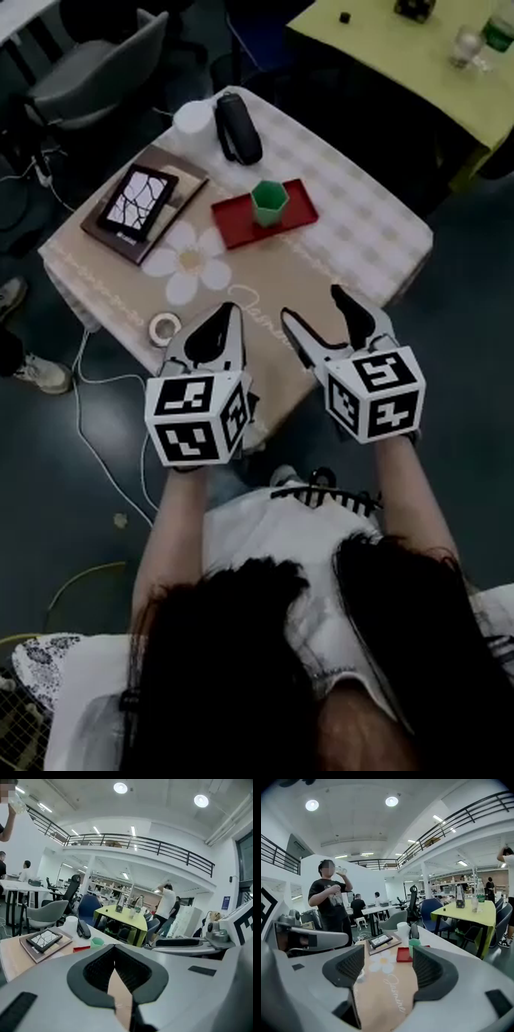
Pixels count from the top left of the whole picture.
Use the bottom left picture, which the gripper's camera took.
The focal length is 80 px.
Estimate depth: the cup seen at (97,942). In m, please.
It's roughly 0.38 m from the lens.
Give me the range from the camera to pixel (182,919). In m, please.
It's 3.88 m away.
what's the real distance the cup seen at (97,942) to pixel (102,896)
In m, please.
Roughly 3.14 m in a straight line.
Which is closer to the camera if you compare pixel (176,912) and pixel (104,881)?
Pixel (176,912) is closer.
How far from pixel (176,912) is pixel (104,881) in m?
3.31 m
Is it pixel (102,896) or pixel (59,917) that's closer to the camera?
I'd say pixel (59,917).
